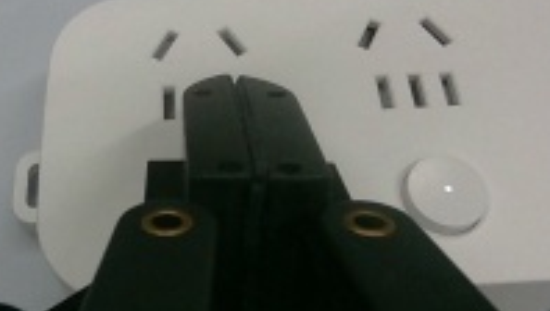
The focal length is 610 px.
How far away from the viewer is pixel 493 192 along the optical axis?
0.379ft

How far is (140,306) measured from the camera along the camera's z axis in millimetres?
62

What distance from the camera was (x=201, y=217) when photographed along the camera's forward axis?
77 mm

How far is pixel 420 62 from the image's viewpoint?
0.13 m

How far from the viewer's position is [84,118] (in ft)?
0.38

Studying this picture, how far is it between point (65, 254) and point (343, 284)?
4.9cm

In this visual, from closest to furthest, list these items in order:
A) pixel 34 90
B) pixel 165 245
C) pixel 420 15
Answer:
pixel 165 245
pixel 420 15
pixel 34 90

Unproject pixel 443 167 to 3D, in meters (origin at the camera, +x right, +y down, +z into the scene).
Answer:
(0.030, 0.002, 0.115)

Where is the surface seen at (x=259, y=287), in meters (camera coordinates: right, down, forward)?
(-0.002, 0.019, 0.086)

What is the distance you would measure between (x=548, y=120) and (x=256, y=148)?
0.07m

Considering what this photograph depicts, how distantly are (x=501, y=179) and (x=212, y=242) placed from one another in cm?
6.6

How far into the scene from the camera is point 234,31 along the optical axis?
5.03 inches

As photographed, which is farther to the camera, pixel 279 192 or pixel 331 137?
pixel 331 137

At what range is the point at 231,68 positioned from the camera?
123mm

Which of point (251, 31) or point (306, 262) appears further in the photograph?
point (251, 31)

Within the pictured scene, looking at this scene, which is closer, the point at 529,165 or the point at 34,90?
the point at 529,165

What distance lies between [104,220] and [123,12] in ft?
0.17

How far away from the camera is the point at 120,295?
6.4 centimetres

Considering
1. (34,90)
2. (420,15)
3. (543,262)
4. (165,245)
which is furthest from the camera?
(34,90)

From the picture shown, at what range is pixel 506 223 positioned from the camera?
113 millimetres

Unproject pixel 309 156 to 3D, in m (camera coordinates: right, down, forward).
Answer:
(0.005, 0.000, 0.086)

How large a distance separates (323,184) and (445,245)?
38mm

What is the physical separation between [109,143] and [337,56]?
5.0cm
